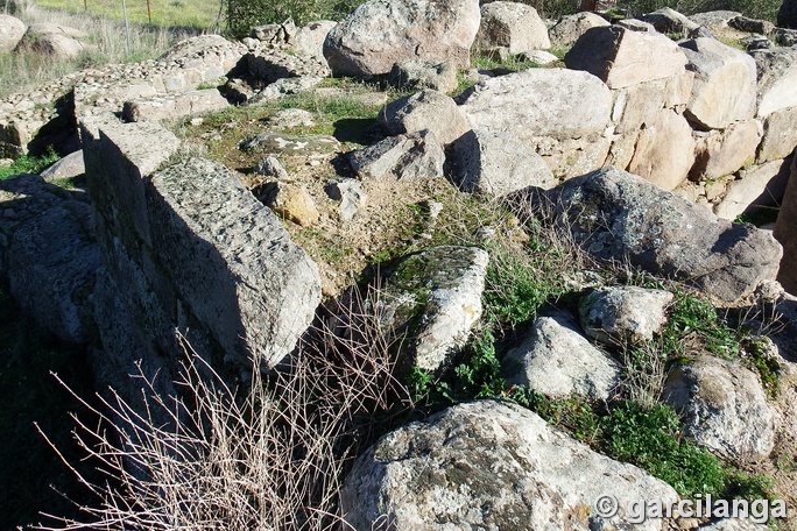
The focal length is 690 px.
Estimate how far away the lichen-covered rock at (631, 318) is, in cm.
293.8
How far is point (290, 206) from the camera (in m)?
3.809
